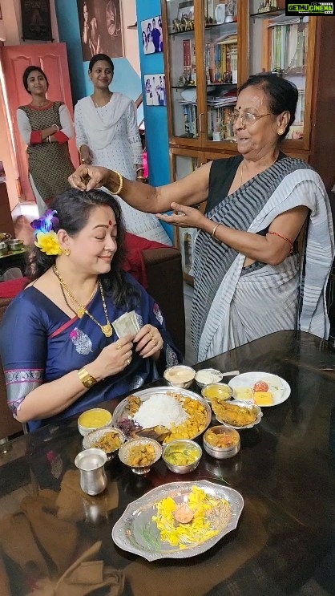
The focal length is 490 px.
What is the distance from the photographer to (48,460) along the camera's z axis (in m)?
1.10

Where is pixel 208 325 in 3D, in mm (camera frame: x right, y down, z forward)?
(159, 105, 1888)

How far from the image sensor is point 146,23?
396 cm

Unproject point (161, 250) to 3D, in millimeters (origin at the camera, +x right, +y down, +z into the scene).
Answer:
(-31, -247, 2561)

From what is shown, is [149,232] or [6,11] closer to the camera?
[149,232]

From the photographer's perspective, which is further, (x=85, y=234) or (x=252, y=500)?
(x=85, y=234)

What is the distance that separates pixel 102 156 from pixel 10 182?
3217mm

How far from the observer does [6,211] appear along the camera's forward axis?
5.37 meters

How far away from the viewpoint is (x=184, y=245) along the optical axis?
4.16 m

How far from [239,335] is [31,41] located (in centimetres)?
620

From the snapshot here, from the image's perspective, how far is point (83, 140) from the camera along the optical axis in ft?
14.3

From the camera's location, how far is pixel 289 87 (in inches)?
65.4

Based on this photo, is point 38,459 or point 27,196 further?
point 27,196

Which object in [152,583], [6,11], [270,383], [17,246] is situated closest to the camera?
[152,583]

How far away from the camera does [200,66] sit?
134 inches

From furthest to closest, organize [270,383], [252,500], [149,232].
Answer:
[149,232]
[270,383]
[252,500]

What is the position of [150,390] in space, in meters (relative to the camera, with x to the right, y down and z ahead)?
(-0.05, 0.25, 1.36)

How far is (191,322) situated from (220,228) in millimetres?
503

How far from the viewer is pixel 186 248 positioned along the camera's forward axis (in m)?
4.15

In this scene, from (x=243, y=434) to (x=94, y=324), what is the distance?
0.57 metres

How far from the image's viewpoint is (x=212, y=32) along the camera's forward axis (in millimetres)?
3332

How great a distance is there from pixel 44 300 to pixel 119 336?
241 mm

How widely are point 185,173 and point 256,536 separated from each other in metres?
3.43
